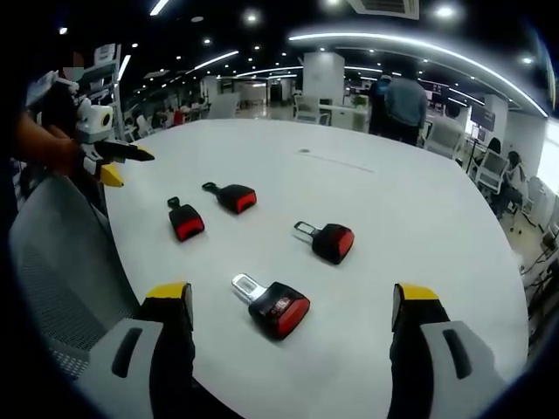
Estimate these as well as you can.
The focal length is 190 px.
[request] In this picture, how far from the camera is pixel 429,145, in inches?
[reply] Pixel 429,145 appears at a camera distance of 69.2 in.
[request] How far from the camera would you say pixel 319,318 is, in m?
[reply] Relative to the camera, pixel 319,318 sits at a depth of 0.175 m.
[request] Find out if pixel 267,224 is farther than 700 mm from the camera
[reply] no
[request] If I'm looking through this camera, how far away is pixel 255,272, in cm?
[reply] Looking through the camera, pixel 255,272 is about 23.0 cm away.
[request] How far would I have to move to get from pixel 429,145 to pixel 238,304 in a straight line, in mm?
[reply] Between pixel 429,145 and pixel 238,304, the distance is 2632 mm.
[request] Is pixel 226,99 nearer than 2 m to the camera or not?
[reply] yes
